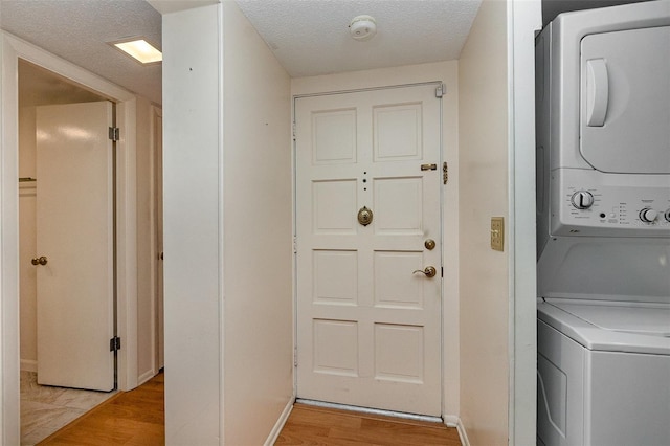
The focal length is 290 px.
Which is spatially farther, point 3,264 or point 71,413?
point 71,413

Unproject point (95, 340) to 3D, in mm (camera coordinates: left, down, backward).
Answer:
(1775, 874, -2186)

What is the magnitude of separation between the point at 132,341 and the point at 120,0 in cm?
218

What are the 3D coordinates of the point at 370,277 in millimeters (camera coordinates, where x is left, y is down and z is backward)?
(-235, 368, -1973)

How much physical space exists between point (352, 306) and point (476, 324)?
0.80 meters

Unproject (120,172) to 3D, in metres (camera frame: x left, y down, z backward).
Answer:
(1.61, -0.38, -2.21)

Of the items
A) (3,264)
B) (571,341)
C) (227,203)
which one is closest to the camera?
(571,341)

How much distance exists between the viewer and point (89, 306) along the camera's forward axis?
2.18 metres

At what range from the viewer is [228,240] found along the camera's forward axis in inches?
49.9

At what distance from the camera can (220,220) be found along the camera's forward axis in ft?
4.01

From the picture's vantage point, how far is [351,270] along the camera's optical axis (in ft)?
6.61

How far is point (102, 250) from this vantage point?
2.18 meters

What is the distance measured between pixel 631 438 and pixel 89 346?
3.02 metres

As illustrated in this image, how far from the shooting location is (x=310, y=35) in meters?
1.59

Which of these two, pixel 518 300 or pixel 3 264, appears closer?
pixel 518 300

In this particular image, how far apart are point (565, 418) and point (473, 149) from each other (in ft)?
3.83

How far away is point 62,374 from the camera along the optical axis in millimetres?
2227

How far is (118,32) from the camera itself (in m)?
1.54

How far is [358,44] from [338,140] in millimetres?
579

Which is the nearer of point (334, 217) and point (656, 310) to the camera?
point (656, 310)

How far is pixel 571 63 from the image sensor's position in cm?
102

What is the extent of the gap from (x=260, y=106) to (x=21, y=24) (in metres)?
1.22

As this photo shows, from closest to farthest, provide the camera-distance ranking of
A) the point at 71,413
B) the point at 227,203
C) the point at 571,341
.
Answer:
the point at 571,341 → the point at 227,203 → the point at 71,413
